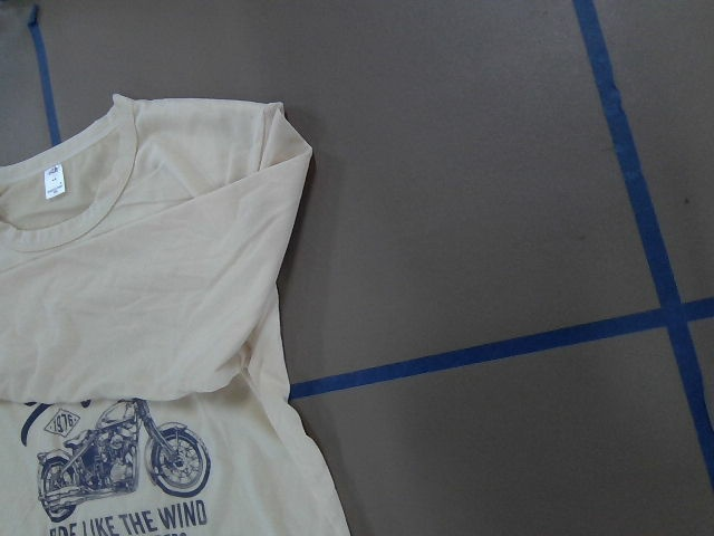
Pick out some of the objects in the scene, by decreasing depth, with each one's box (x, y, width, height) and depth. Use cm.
1. blue tape: [28, 4, 33, 141], 43.5 cm
2. cream t-shirt: [0, 95, 348, 441], 37.4 cm
3. blue tape: [573, 0, 141, 487], 28.2 cm
4. blue tape: [290, 309, 376, 91], 27.9 cm

